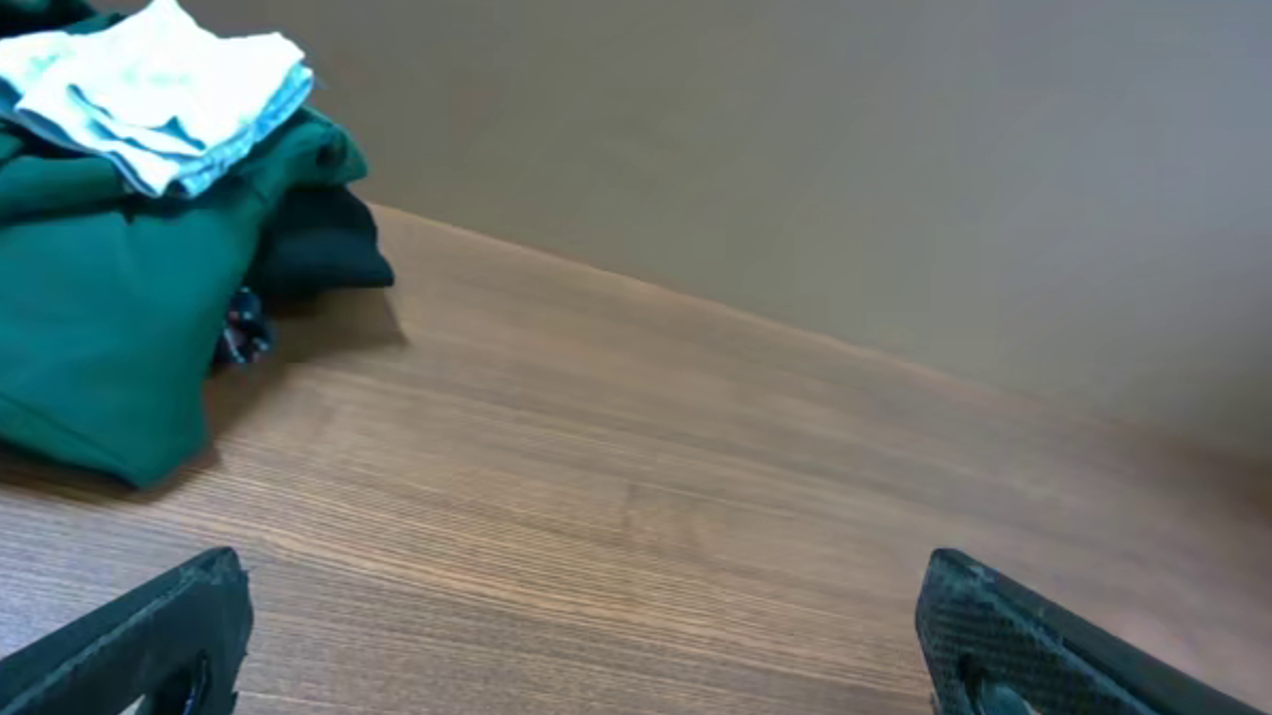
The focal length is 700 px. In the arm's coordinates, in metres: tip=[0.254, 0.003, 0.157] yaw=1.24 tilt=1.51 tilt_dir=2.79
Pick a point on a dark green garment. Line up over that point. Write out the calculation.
Dark green garment: pixel (65, 297)
Going straight down, the gripper lands: below the image
Error right in the image ≈ -0.189 m
Error up in the image ≈ 0.185 m
Image right, in the arm's axes = (cos(yaw), sin(yaw)) = (cos(1.24), sin(1.24)) = (0.325, 0.946)
Image up, in the arm's axes = (-sin(yaw), cos(yaw)) = (-0.946, 0.325)
Move = error right × image right + error up × image up = -0.189 × (0.325, 0.946) + 0.185 × (-0.946, 0.325) = (-0.236, -0.119) m
Target = tip + move = (0.254, 0.003) + (-0.236, -0.119) = (0.018, -0.116) m
Distance to move = √((-0.236)² + (-0.119)²) = 0.264 m
Lined up already (within 0.02 m)? 0.264 ≥ 0.02, so no
